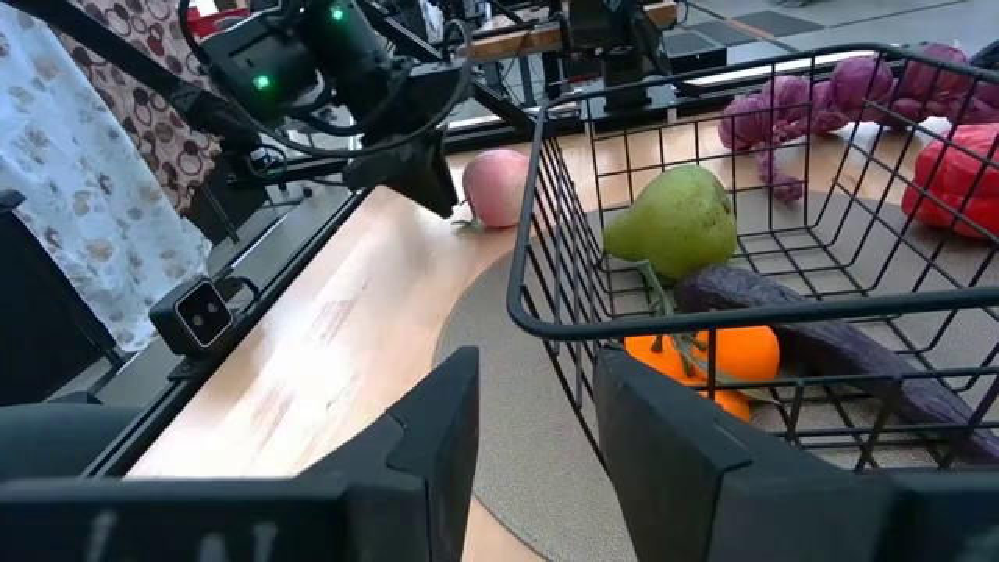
If objects are stored in an array ordered by image column, with index 0 at the left, which gets index 0: the eggplant or the pear?
a. the eggplant b. the pear
b. the pear

Suppose the pear is pushed on its left side, camera view. Does it slide toward the eggplant?
a. no b. yes
b. yes

Calling sorted(objects, key=lambda o: o.y) on pixel coordinates with y pointing down, which is last, the eggplant or the pear?
a. the eggplant b. the pear
a. the eggplant

If a horizontal line sweeps up the photo from its bottom edge, which would it touch first, the pear or the eggplant?
a. the pear b. the eggplant
b. the eggplant

